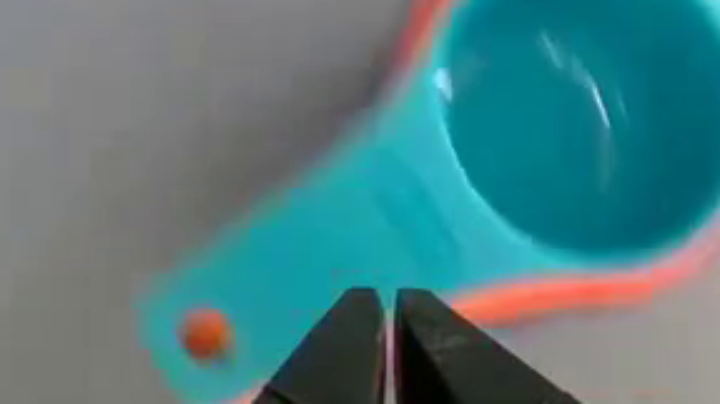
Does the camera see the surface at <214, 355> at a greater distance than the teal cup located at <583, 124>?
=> No.
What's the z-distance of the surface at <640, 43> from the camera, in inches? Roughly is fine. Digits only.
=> 7
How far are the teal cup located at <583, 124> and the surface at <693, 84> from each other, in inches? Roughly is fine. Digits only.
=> 1
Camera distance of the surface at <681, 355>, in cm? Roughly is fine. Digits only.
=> 23
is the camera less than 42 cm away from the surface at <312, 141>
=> Yes.
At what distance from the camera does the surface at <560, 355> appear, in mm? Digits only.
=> 222
